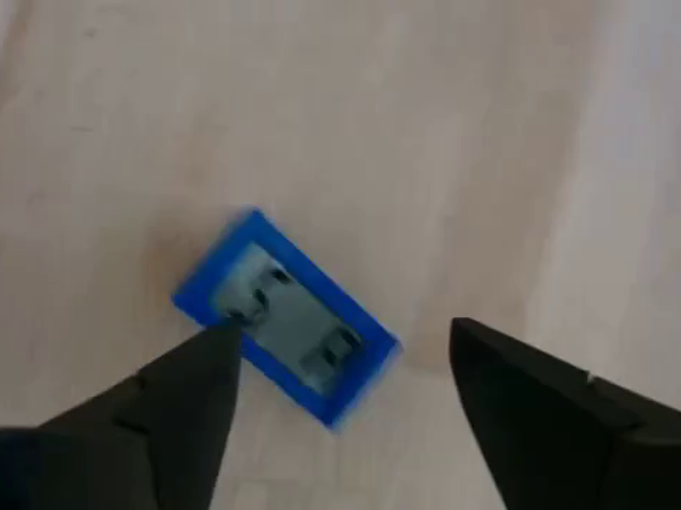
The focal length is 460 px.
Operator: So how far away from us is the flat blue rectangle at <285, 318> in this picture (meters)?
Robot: 0.134 meters
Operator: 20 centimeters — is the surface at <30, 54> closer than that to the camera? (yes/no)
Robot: yes
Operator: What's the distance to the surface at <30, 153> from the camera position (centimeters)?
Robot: 11.9 centimeters
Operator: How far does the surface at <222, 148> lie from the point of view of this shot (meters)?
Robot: 0.139 meters
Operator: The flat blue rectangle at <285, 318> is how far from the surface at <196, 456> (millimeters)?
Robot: 62 millimeters
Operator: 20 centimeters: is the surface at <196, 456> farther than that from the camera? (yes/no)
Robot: no
